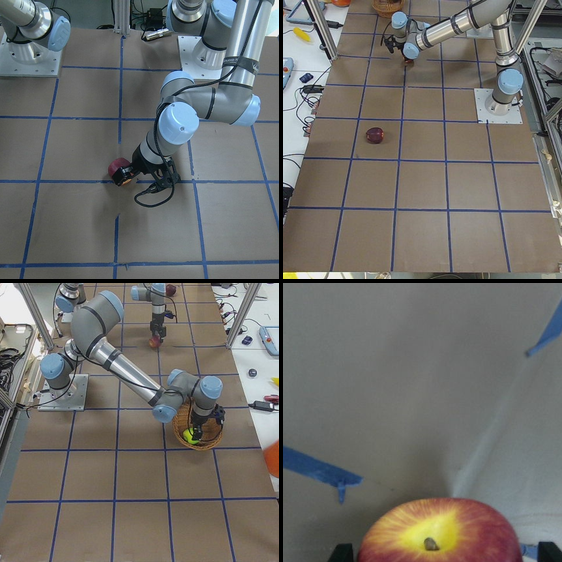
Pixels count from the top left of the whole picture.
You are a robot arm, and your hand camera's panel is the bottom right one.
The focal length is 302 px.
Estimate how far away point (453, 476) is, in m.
0.168
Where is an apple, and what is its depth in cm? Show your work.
Position in the image: (441, 554)
Edge pixels: (360, 547), (518, 547)
Size in the image = 518 - 360 = 158 px
Real size: about 6.8 cm
Depth = focal length * real size / size in the image = 302 * 6.8 / 158 = 13.0 cm
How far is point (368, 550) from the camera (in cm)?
13.0
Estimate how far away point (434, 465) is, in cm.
16.3
